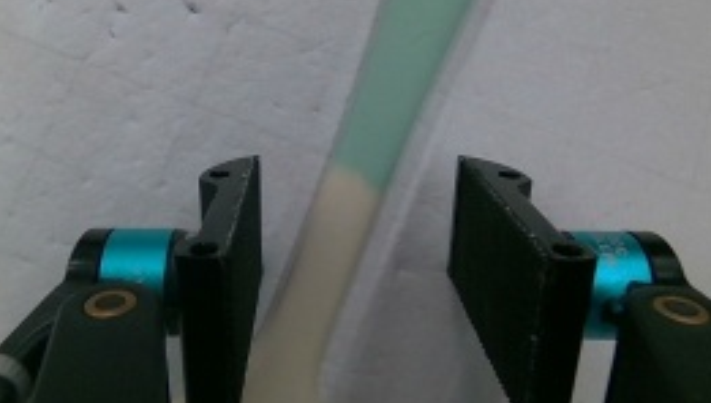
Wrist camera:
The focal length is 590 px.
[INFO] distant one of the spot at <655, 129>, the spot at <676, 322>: the spot at <655, 129>
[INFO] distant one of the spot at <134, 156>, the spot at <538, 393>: the spot at <134, 156>
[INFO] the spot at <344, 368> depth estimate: 0.109 meters
